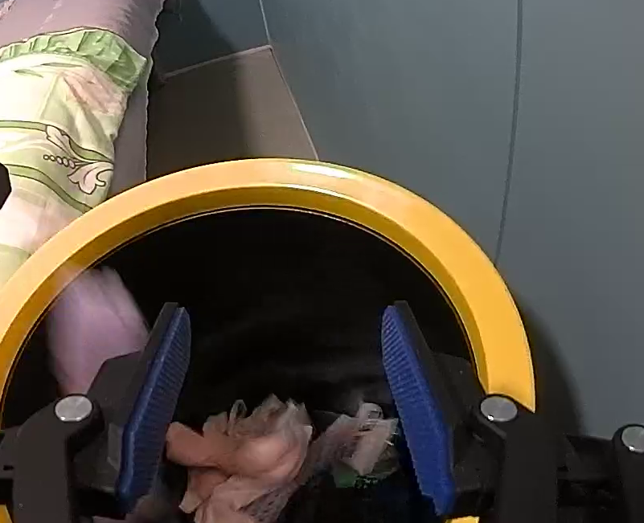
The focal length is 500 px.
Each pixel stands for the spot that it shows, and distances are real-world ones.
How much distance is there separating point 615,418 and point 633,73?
162mm

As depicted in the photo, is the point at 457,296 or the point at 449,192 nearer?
the point at 457,296

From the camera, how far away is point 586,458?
0.073 metres

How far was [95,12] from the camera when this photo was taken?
32.32 inches

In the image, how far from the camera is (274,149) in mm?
1225

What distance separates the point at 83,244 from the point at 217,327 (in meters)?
0.118

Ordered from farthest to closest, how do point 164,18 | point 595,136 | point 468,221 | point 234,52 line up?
point 234,52 → point 164,18 → point 468,221 → point 595,136

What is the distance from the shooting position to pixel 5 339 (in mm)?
223

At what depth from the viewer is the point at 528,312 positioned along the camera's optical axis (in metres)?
0.286

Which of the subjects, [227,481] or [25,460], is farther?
[227,481]

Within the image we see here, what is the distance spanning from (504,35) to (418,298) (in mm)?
140

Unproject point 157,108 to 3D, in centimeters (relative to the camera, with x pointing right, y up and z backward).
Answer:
(-53.0, 48.3, -147.1)

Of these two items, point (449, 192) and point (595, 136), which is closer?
point (595, 136)

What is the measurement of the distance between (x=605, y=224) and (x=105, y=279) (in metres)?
0.265

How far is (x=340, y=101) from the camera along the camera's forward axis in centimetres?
70.7

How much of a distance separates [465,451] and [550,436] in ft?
0.049

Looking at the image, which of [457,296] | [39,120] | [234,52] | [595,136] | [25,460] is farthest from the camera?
[234,52]

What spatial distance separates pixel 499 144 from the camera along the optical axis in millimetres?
264

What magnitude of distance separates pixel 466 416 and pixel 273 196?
21.0cm

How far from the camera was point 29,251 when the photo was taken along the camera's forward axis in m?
0.349

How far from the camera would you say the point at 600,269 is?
0.650ft

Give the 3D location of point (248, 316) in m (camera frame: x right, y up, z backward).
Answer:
(-0.051, -0.039, -0.341)

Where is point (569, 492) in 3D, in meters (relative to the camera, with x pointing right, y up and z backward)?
(0.042, -0.041, -0.070)
